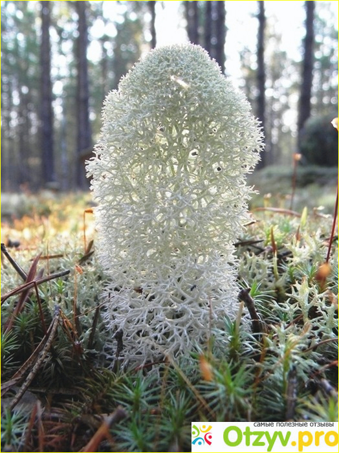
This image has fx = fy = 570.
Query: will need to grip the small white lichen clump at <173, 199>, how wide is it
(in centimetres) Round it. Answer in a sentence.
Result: Edge to edge, the small white lichen clump at <173, 199> spans 5 centimetres.
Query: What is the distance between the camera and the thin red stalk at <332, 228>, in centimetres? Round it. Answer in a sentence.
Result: The distance from the camera to the thin red stalk at <332, 228> is 19 centimetres.
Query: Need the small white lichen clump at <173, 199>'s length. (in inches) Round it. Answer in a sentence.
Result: In the real world, the longest dimension of the small white lichen clump at <173, 199> is about 4 inches.
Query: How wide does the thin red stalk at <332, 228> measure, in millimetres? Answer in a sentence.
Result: The physical width of the thin red stalk at <332, 228> comes out to 1 millimetre.
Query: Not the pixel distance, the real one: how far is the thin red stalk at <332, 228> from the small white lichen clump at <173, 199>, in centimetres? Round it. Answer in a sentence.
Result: The direct distance between the thin red stalk at <332, 228> and the small white lichen clump at <173, 199> works out to 5 centimetres.
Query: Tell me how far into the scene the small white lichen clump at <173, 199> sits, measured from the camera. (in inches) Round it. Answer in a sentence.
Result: From the lens, the small white lichen clump at <173, 199> is about 7 inches away.
